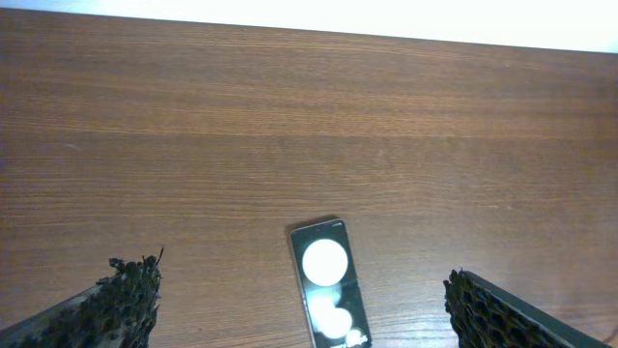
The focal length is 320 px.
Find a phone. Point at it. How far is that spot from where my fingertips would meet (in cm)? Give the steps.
Where the fingertips would meet: pixel (306, 285), depth ≈ 9.5 cm
Phone: pixel (321, 245), depth ≈ 39.1 cm
Forward = object depth − fingertip depth = 39.1 − 9.5 = 29.6 cm
Right of the fingertips ≈ 1.5 cm
Down from the fingertips ≈ 5.4 cm
Total distance = √(forward² + right² + down²) = √(29.6² + 1.5² + 5.4²) = 30.1 cm
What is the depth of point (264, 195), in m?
0.39
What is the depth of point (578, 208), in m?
0.47
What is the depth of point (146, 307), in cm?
8.9
